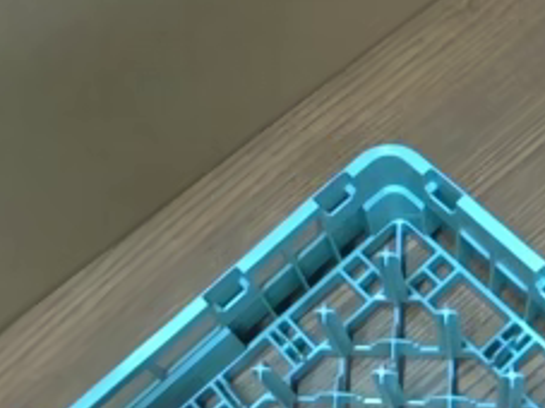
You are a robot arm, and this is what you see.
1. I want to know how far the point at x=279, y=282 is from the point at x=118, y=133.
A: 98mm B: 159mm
B
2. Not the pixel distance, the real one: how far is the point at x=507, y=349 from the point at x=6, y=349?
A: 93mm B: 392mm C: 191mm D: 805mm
B
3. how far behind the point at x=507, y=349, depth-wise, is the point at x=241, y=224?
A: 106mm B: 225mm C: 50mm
A
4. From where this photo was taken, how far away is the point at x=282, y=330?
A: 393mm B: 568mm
B
